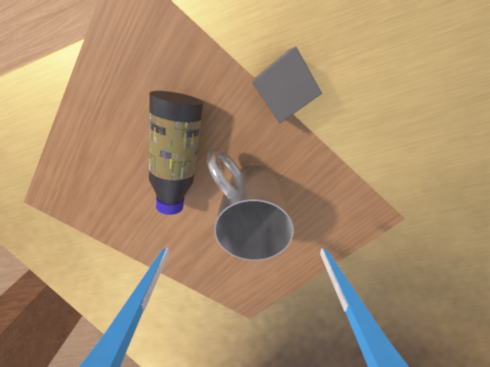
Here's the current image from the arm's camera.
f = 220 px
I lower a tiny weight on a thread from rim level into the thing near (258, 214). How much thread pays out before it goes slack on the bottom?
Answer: 7.5 cm
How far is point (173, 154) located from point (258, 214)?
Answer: 12.5 cm
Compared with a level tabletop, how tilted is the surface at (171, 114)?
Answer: 6 deg
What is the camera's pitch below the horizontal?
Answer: 61 deg
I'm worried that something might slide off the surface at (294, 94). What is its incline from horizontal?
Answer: 0 deg
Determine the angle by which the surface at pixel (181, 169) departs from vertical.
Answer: 51 deg
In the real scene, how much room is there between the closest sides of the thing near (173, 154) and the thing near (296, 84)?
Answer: 4.7 cm
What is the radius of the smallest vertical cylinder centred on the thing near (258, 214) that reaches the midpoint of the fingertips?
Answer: 2.1 cm
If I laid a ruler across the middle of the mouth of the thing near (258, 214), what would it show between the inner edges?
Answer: 6.7 cm
